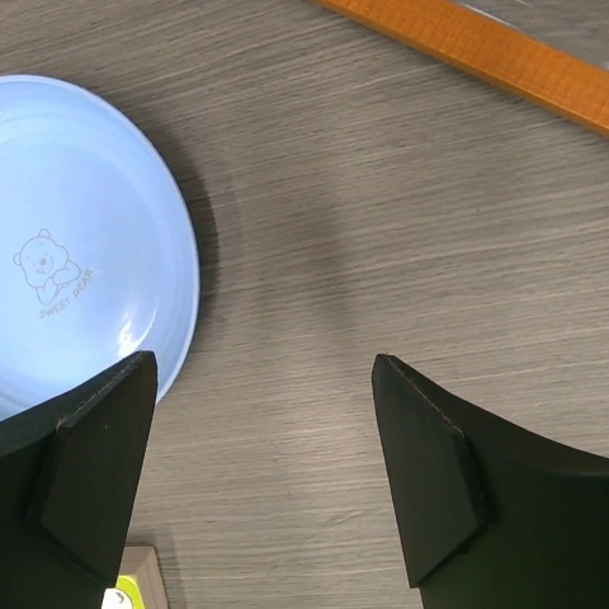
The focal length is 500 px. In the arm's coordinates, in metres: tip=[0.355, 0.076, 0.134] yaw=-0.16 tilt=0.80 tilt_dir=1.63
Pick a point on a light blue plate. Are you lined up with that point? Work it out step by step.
Light blue plate: at (36, 254)
Spot straight below the gripper: (313, 317)
Error right in the image: about -0.158 m
Error up in the image: about 0.032 m
Image right, in the arm's axes = (cos(yaw), sin(yaw)) = (cos(-0.16), sin(-0.16)) = (0.987, -0.159)
Image up, in the arm's axes = (-sin(yaw), cos(yaw)) = (0.159, 0.987)
Move = error right * image right + error up * image up = -0.158 * (0.987, -0.159) + 0.032 * (0.159, 0.987) = (-0.151, 0.057) m
New position = tip + move = (0.355, 0.076) + (-0.151, 0.057) = (0.204, 0.133) m
Distance to move = sqrt((-0.151)^2 + 0.057^2) = 0.161 m
Lined up (within 0.02 m)? 0.161 >= 0.02, so no
